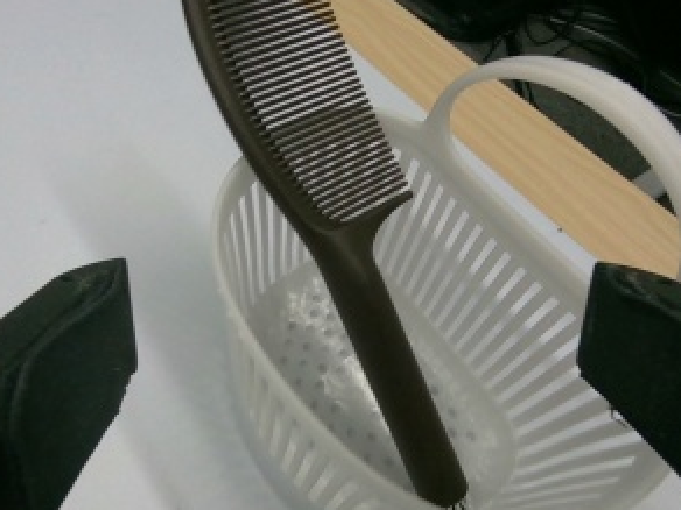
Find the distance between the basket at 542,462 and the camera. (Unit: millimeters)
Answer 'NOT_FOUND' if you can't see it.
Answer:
185 mm
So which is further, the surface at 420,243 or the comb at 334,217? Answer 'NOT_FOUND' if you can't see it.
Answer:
the surface at 420,243
